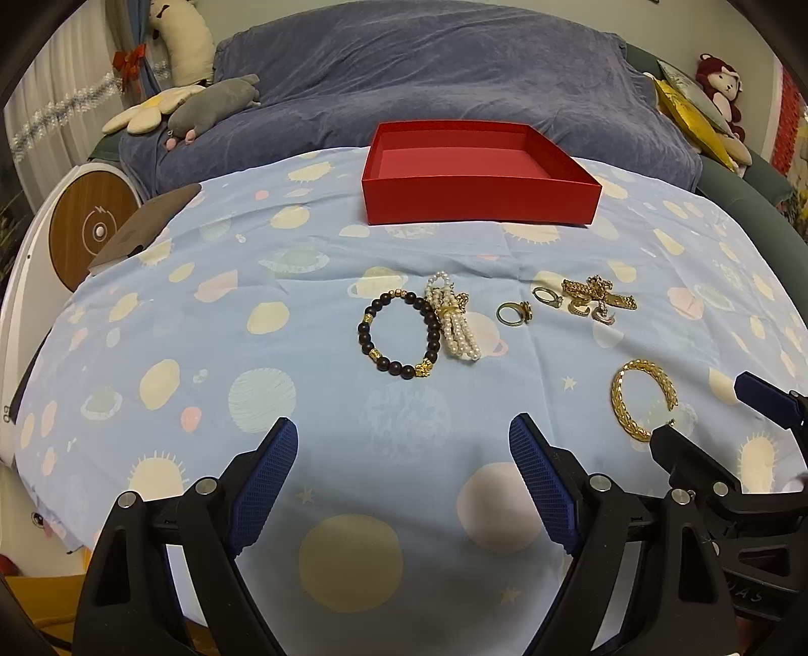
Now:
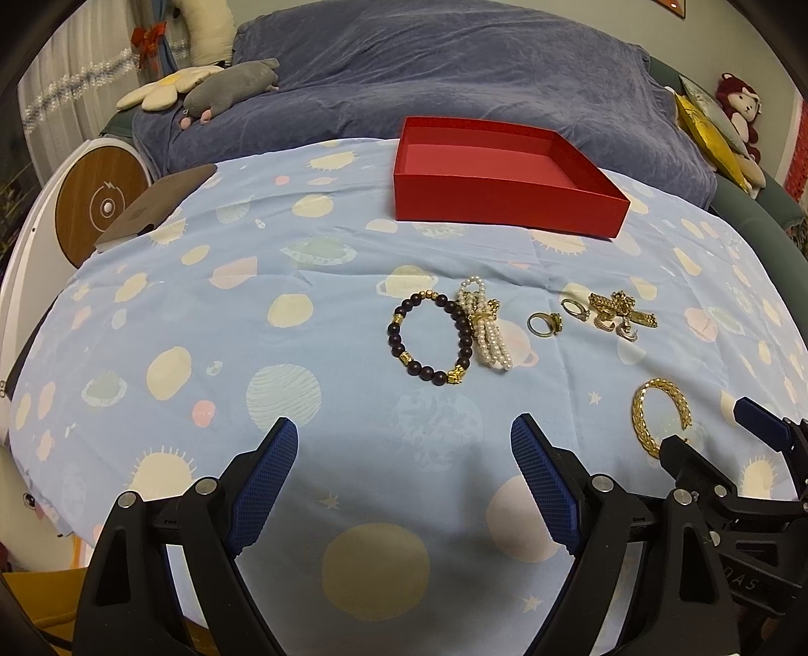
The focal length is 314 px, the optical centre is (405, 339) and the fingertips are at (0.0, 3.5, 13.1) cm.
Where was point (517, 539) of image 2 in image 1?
[490, 530]
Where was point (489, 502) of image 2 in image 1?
[458, 493]
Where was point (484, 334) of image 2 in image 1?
[450, 327]
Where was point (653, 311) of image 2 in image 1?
[632, 293]
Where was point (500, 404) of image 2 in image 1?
[469, 395]
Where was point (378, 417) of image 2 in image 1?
[349, 413]
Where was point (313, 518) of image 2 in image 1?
[290, 511]
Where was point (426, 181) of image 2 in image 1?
[396, 185]
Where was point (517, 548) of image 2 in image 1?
[490, 538]
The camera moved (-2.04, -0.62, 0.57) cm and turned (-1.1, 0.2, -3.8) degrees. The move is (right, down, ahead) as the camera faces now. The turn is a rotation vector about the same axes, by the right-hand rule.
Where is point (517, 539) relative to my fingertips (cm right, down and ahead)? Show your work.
Same point in image 1: (490, 530)
Lens distortion: too large to triangulate
Depth by eye ≈ 12.6 cm
Right of the camera ≈ 5.6 cm
Down from the camera ≈ 10.0 cm
Offset = (right, down, depth) - fingertips = (5.6, 10.0, 12.6) - (0.0, 3.5, 13.1) = (5.6, 6.5, -0.5) cm
Between the fingers? no
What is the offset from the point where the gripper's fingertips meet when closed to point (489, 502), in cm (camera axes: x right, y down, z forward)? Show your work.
Same point in image 1: (458, 493)
Lens distortion: too large to triangulate
Depth by eye ≈ 13.9 cm
Right of the camera ≈ 4.2 cm
Down from the camera ≈ 8.3 cm
Offset = (right, down, depth) - fingertips = (4.2, 8.3, 13.9) - (0.0, 3.5, 13.1) = (4.2, 4.8, 0.8) cm
Between the fingers? no
